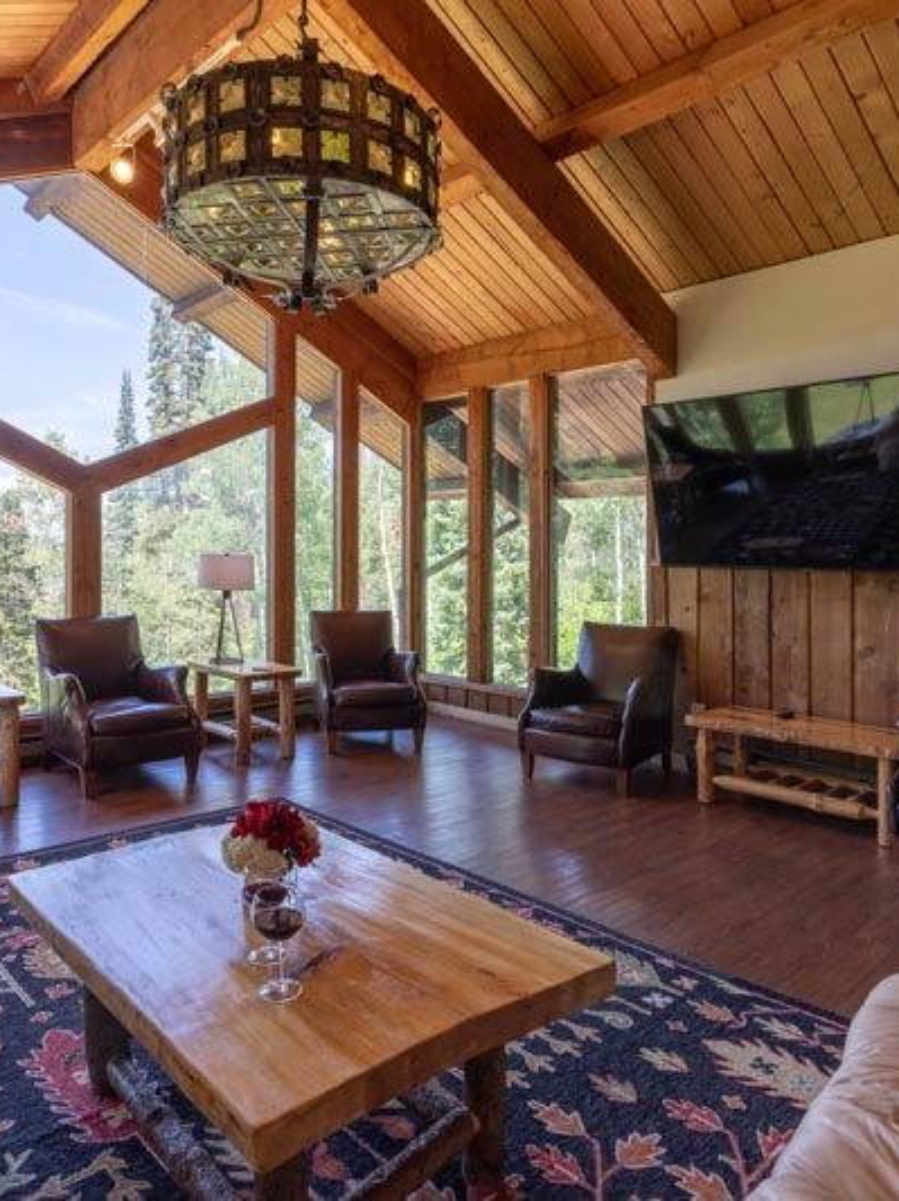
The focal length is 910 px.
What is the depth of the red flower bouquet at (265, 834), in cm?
195.2
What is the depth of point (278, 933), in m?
1.813
